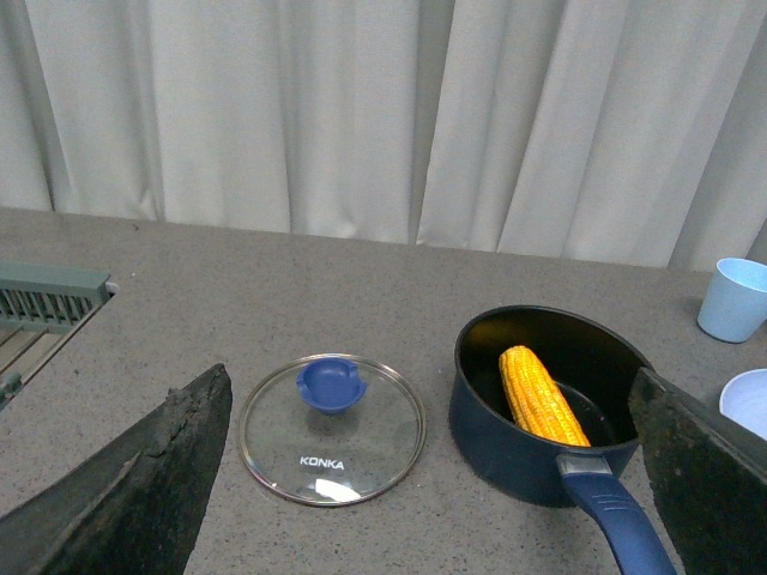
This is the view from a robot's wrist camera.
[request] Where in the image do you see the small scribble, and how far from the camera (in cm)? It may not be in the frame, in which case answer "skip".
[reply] skip
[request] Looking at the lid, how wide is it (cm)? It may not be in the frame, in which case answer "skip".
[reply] Something like 16.7 cm.
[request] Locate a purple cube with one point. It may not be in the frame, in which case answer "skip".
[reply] skip
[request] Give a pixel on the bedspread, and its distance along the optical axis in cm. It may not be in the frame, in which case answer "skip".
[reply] skip
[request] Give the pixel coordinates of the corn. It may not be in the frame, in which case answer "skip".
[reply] column 541, row 398
